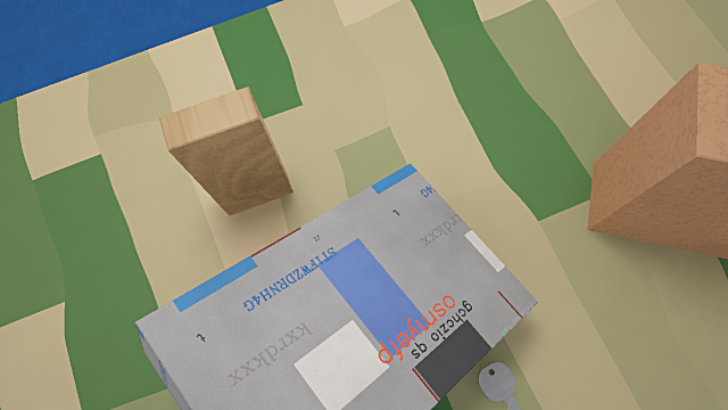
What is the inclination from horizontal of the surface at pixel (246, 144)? 90°
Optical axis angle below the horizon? 71°
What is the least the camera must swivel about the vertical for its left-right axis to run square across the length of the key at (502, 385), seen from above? 25°
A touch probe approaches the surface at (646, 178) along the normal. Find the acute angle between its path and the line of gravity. 90°
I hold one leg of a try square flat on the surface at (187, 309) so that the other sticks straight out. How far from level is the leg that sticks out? 67°
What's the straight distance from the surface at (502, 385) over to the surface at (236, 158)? 22 cm
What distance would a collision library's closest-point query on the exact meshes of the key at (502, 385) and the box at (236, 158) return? 18 cm
